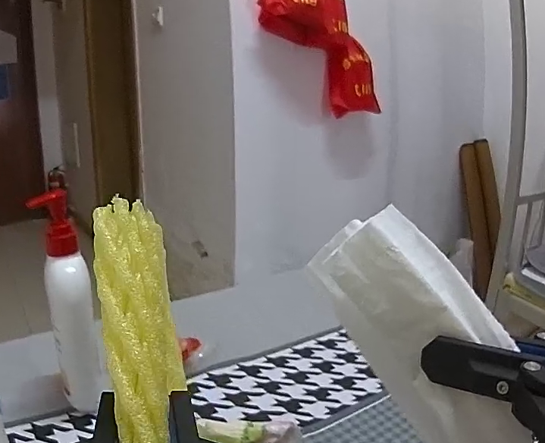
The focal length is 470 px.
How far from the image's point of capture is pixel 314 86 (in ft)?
5.243

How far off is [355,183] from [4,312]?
174.3 centimetres

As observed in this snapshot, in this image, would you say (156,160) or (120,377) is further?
(156,160)

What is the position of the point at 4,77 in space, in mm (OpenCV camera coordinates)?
(-2010, -1212, 3125)

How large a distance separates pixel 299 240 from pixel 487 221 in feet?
4.096

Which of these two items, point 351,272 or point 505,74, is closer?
point 351,272

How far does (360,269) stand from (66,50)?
3.353 m

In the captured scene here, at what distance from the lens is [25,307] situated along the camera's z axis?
2.066 metres

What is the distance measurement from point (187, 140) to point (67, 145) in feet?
6.609

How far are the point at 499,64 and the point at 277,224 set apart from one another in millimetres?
1587

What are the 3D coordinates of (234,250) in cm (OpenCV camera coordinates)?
(-12.8, 9.8, 156.9)

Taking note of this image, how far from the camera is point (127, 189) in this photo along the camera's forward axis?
2.820 metres

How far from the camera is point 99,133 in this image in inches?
104.92

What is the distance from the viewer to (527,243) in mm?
1590

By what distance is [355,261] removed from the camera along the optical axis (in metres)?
0.190

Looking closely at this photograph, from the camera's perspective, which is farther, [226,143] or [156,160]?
[156,160]

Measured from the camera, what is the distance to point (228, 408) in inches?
15.86

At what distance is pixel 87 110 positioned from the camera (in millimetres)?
2726

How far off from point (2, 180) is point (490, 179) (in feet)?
11.307

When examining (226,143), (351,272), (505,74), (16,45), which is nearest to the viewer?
(351,272)

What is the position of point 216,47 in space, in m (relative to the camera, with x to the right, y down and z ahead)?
(-0.157, -0.574, 1.462)

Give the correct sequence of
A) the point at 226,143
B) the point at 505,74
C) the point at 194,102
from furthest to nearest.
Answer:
the point at 505,74
the point at 194,102
the point at 226,143

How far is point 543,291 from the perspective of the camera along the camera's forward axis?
4.515 ft
